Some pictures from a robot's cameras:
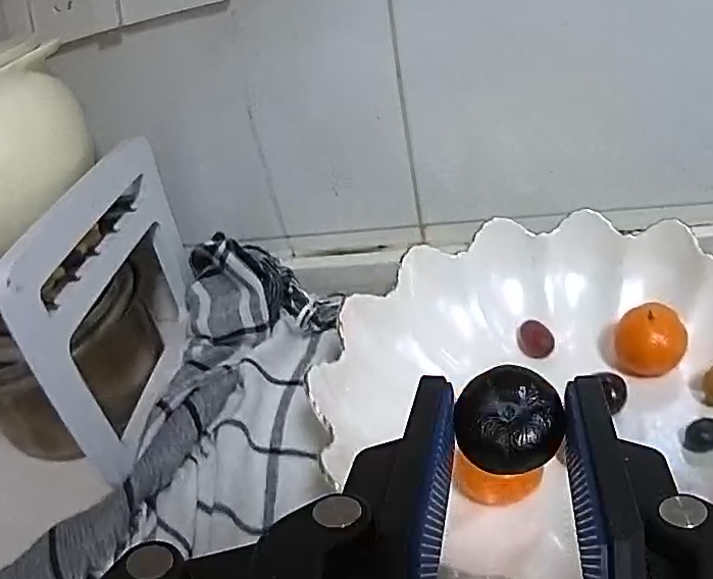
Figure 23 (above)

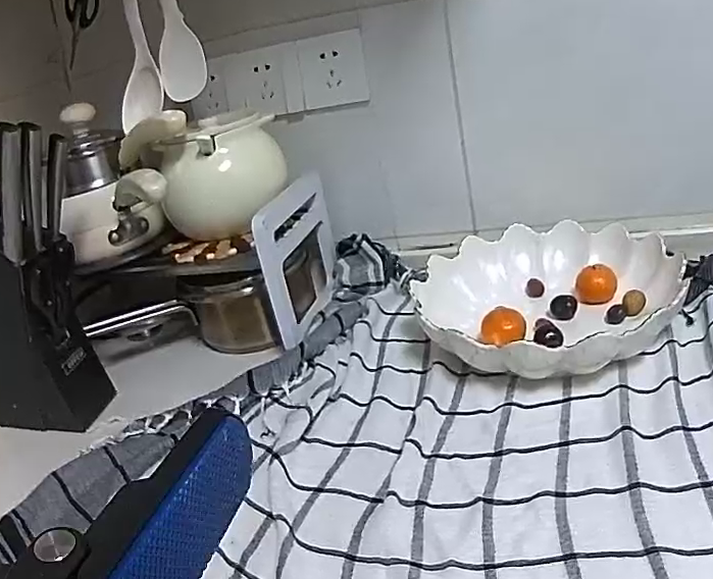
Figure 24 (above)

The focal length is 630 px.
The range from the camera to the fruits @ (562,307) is 63 cm.
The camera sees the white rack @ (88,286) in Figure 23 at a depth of 35 cm.
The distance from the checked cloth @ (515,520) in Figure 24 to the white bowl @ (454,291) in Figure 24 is 32 cm.
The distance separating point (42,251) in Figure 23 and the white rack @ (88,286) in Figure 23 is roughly 5 cm.
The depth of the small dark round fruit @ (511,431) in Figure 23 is 12 cm.
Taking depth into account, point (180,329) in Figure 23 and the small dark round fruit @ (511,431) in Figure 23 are 38 cm apart.
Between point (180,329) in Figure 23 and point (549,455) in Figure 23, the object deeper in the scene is point (180,329) in Figure 23.
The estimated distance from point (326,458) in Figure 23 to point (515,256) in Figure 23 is 21 cm.
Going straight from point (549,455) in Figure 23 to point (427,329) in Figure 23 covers 27 cm.
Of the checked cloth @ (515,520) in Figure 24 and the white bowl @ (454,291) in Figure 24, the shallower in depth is the checked cloth.
